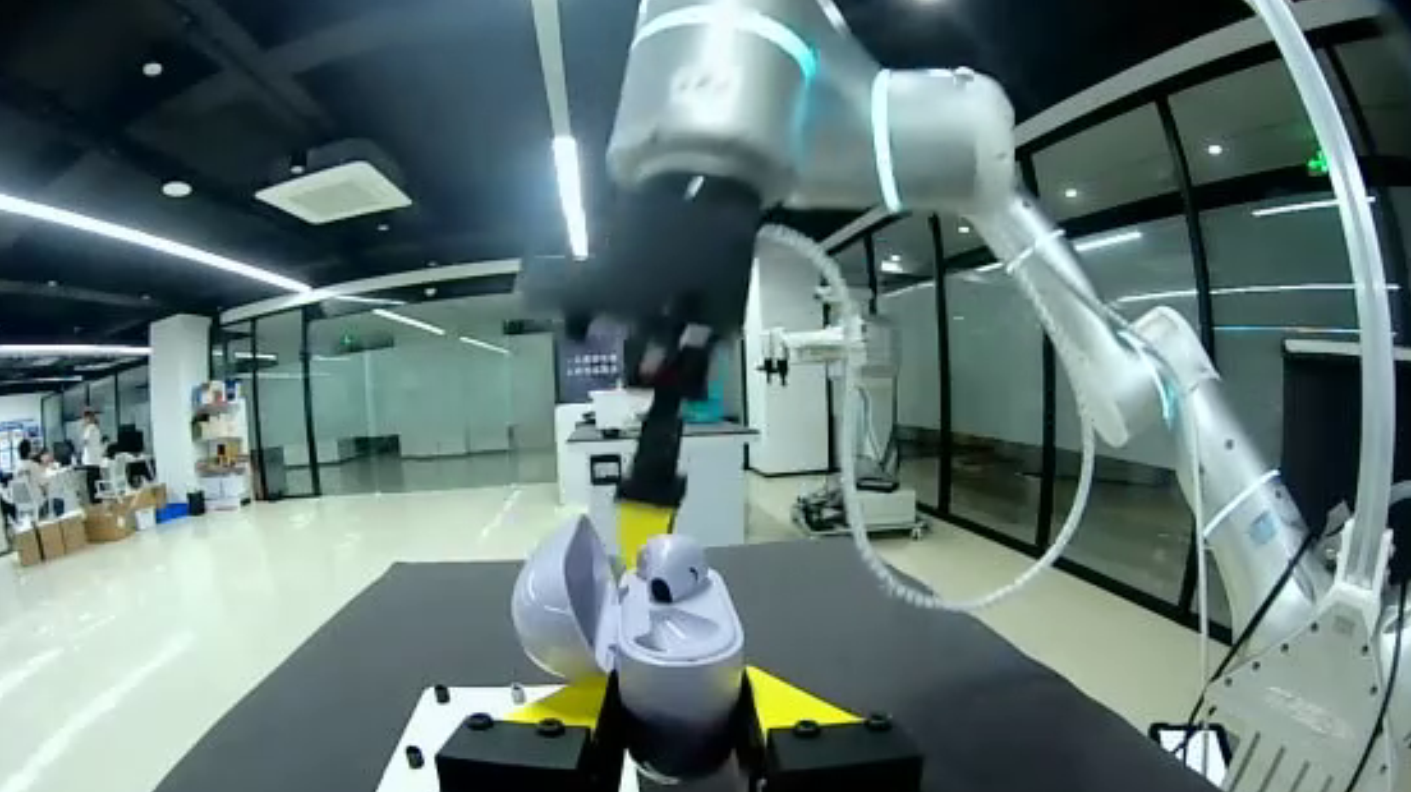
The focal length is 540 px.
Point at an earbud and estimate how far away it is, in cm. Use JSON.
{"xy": [673, 565], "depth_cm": 11.0}
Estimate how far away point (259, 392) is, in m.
4.484
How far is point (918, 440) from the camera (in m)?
3.717
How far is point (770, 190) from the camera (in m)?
0.234
